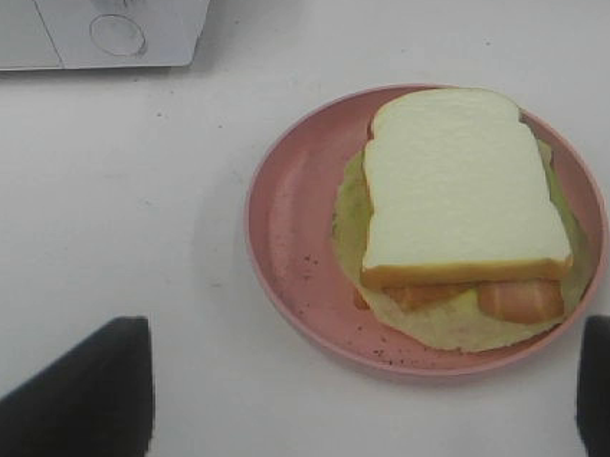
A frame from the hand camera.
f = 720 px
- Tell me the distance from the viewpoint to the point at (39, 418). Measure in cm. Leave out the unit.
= 8.8
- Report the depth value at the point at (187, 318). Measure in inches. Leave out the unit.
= 16.4
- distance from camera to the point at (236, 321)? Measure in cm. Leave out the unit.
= 41.3
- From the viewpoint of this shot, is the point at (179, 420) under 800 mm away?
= yes
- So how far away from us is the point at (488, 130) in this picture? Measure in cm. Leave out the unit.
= 41.3
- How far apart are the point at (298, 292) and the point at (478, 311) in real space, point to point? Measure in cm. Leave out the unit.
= 10.3
